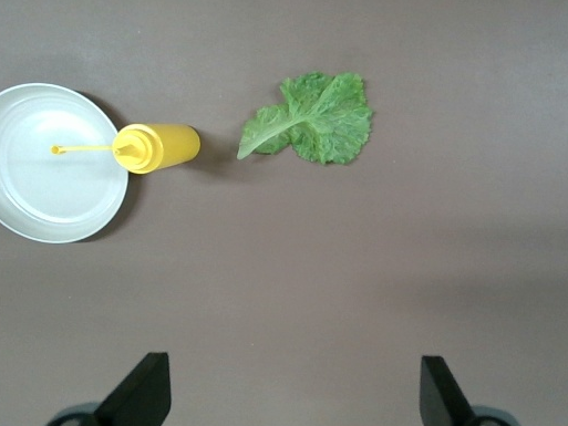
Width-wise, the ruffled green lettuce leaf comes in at 143 millimetres.
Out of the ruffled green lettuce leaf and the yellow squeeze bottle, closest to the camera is the yellow squeeze bottle.
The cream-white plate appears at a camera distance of 545 millimetres.
